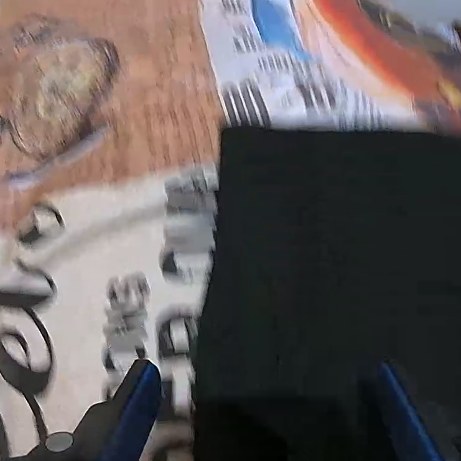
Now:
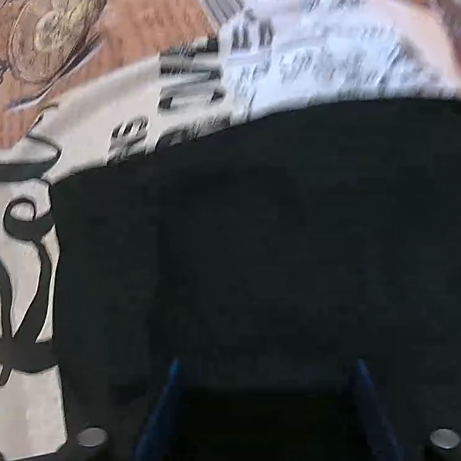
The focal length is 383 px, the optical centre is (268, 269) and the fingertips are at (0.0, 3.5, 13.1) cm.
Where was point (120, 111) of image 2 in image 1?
[119, 255]
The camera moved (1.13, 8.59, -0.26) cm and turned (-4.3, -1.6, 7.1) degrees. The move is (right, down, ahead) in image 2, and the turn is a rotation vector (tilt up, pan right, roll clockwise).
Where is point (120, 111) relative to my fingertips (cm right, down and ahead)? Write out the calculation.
Match in image 1: (119, 255)
Lens distortion: too large to triangulate
Depth by eye ≈ 20.8 cm
Right of the camera ≈ -9.1 cm
Down from the camera ≈ -9.7 cm
From the fingertips = (right, down, depth) - fingertips = (-9.1, -9.7, 20.8) - (0.0, 3.5, 13.1) = (-9.1, -13.2, 7.7) cm
If I closed now, would that point be between the fingertips? no
